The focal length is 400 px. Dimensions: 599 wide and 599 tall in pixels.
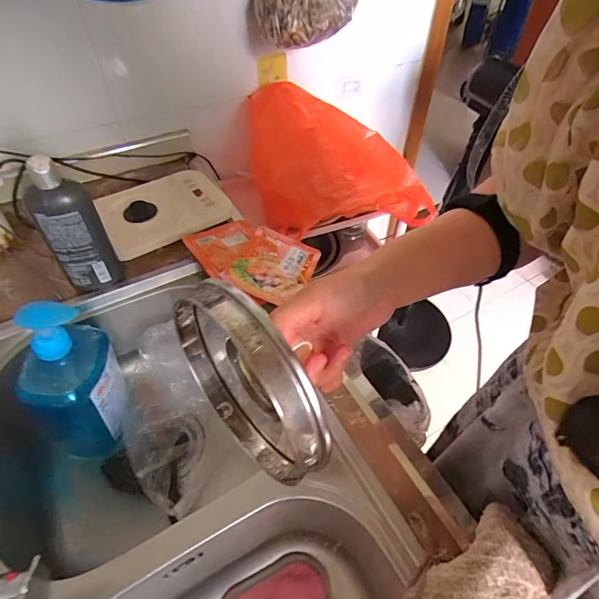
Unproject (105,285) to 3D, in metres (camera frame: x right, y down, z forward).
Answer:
(-0.290, -0.022, 0.594)

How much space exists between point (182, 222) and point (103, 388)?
0.304 meters

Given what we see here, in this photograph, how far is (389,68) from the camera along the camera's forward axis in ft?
3.295

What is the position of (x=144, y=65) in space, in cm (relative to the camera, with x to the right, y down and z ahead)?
(-35.5, -54.0, 89.4)

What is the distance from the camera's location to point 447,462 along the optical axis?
0.498m

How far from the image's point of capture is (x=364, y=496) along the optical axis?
0.416 meters

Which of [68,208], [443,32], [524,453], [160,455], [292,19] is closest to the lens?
[524,453]

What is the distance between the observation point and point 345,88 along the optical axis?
0.978 m

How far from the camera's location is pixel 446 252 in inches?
12.53

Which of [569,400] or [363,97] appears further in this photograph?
[363,97]

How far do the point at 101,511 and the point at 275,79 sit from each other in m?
0.871

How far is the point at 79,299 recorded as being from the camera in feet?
1.936

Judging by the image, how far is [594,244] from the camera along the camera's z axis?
0.232 meters

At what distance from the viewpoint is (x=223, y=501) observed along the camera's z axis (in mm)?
425

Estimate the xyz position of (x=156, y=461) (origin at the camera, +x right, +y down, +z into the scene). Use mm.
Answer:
(-205, 231, 580)

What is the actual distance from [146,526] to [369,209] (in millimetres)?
704

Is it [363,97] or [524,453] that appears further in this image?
[363,97]

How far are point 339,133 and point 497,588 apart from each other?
844 mm

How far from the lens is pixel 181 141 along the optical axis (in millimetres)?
847

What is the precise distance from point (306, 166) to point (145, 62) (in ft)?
1.467

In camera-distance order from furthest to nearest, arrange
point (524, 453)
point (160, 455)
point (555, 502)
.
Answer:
point (160, 455), point (524, 453), point (555, 502)

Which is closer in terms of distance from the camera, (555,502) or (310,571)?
(555,502)

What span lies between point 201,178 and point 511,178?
610 mm
